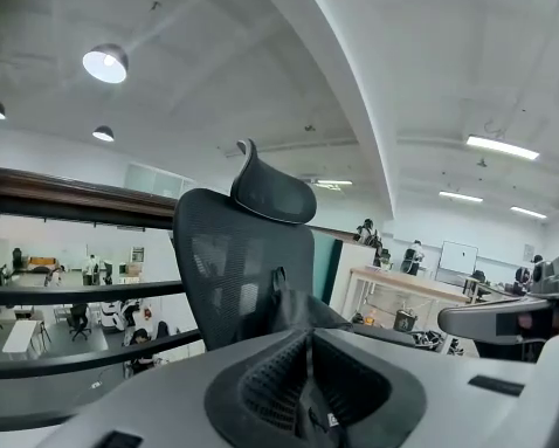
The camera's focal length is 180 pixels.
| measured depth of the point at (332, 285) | 111 cm |
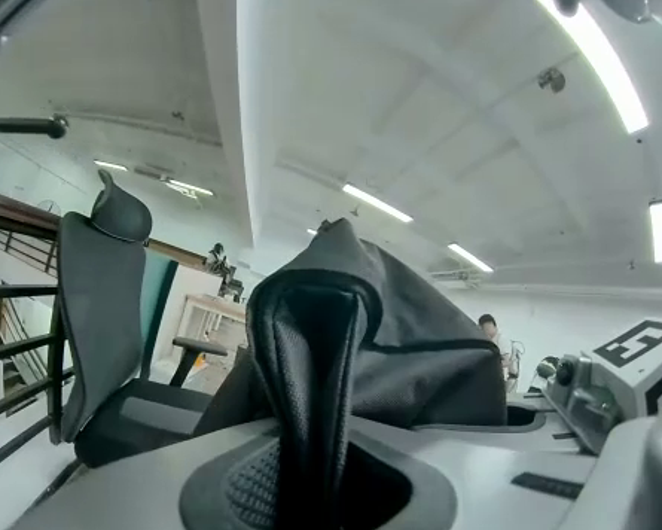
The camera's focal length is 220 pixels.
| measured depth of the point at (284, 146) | 366 cm |
